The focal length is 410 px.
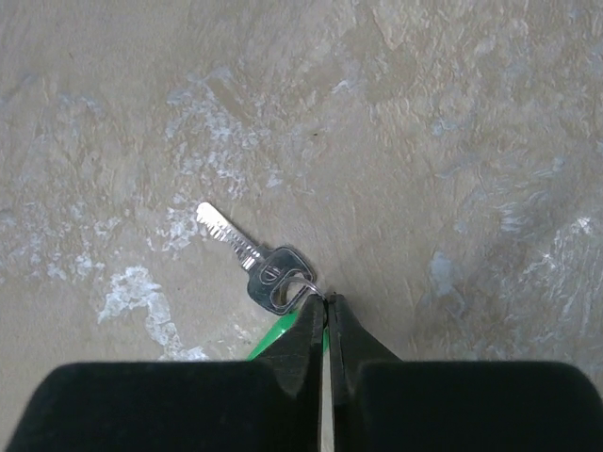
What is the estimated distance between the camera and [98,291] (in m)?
0.18

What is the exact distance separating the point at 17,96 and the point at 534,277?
21.3cm

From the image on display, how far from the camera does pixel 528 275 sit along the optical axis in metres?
0.14

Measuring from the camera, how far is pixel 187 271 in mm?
166

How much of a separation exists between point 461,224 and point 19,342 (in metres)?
0.19

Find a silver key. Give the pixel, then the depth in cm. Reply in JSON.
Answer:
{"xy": [257, 266], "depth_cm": 15.9}

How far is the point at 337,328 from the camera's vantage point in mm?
109

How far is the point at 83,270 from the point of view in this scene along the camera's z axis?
17.7cm

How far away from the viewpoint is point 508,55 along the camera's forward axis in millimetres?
131

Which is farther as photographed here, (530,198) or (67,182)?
(67,182)

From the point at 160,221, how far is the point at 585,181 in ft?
0.51

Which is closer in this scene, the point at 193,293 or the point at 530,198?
the point at 530,198

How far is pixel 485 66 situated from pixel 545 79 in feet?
0.07

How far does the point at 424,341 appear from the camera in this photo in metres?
0.15

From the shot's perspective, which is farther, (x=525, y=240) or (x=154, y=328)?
(x=154, y=328)

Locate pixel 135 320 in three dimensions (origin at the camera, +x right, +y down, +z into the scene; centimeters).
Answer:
(-6.9, 3.9, 17.4)

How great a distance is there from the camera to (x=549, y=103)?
5.11 inches

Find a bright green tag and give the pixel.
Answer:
(282, 331)

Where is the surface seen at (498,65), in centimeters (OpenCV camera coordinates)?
(6.6, -5.4, 13.2)
